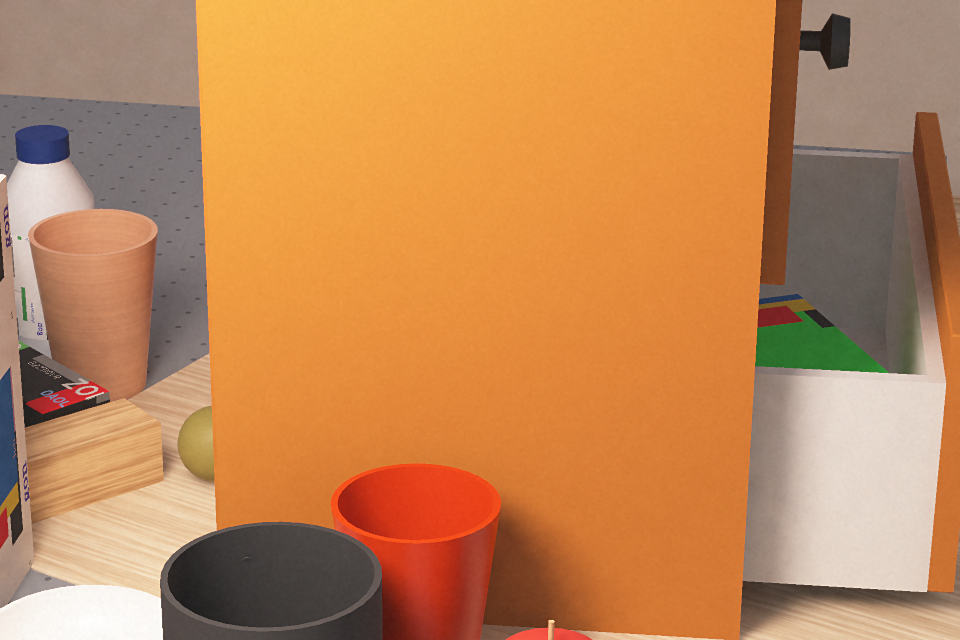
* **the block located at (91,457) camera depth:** 126.7 centimeters
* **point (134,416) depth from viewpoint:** 129.4 centimeters
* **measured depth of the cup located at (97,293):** 135.3 centimeters
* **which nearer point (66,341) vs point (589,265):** point (589,265)
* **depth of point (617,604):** 115.8 centimeters
